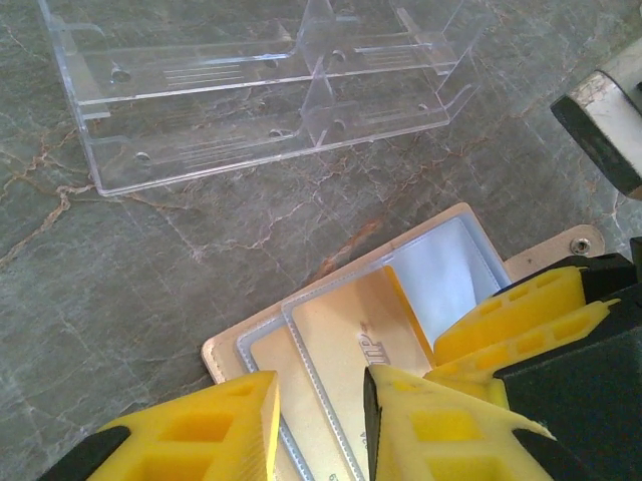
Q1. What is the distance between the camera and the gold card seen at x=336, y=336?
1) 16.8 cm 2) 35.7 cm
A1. 1)

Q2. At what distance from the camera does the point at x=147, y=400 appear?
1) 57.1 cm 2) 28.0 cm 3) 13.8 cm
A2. 3)

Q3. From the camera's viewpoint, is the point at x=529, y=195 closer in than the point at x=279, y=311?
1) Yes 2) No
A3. 2)

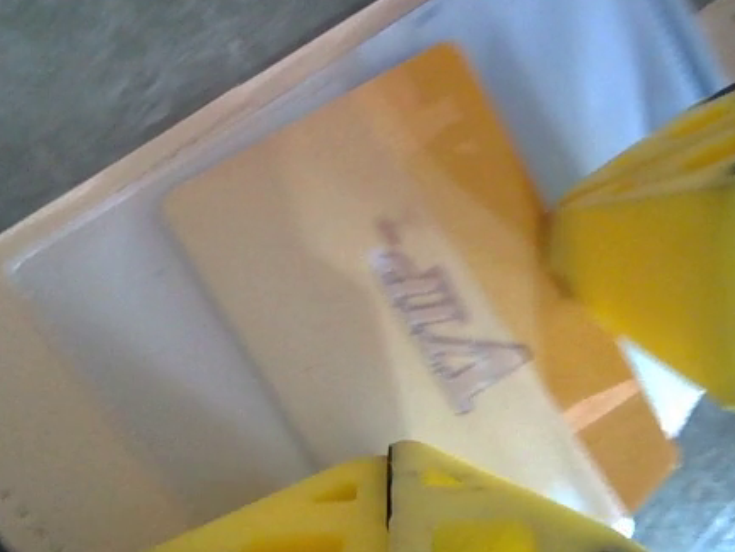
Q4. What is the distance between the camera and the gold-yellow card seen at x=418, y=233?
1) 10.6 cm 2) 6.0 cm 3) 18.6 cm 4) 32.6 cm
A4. 1)

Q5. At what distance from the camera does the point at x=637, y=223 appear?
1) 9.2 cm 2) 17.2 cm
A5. 1)

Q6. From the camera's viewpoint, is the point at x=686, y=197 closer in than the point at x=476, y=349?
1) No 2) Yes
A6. 2)

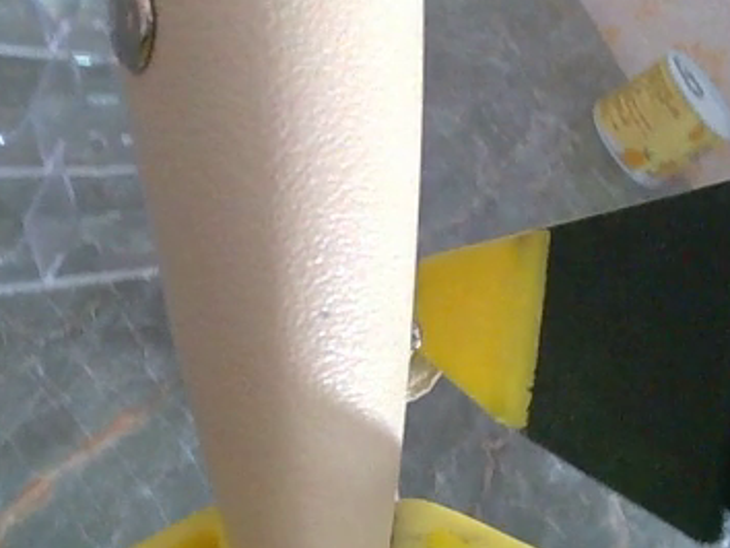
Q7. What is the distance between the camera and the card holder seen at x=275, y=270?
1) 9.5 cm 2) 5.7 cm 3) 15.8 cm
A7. 2)

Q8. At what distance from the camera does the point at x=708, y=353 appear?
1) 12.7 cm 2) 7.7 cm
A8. 1)

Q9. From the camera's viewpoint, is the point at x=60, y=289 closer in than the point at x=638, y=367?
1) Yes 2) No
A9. 2)

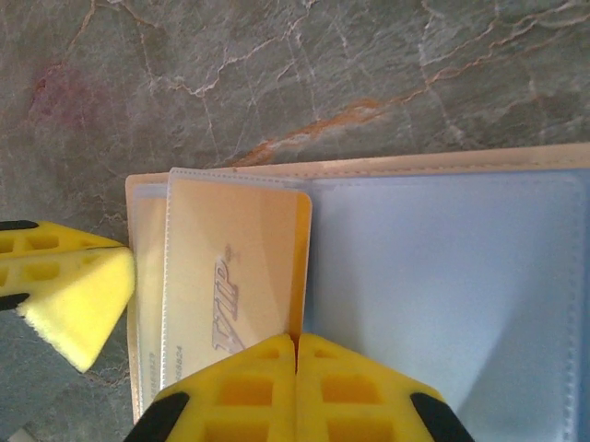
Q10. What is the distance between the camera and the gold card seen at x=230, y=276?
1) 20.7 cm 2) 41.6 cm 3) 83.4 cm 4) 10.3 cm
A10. 4)

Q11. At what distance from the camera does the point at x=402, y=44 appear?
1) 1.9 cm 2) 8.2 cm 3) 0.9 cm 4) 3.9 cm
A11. 2)

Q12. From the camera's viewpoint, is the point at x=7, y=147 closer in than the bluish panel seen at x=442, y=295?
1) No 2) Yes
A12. 1)

